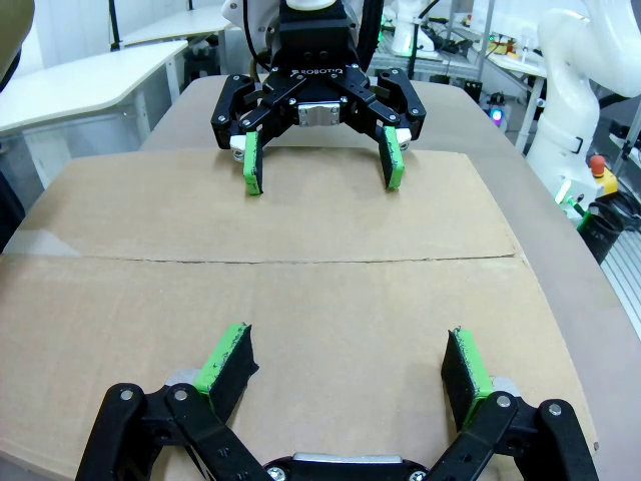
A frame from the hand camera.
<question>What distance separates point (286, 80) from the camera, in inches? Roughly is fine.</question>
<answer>Approximately 10 inches.</answer>
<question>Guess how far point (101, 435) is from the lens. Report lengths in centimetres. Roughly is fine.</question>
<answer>Approximately 7 centimetres.</answer>
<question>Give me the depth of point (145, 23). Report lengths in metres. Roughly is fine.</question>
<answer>Approximately 1.82 metres.</answer>
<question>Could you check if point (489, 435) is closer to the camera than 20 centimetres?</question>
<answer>Yes.</answer>
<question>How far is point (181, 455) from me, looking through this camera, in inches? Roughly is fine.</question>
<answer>Approximately 4 inches.</answer>
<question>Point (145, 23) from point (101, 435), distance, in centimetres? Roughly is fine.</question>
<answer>Approximately 252 centimetres.</answer>
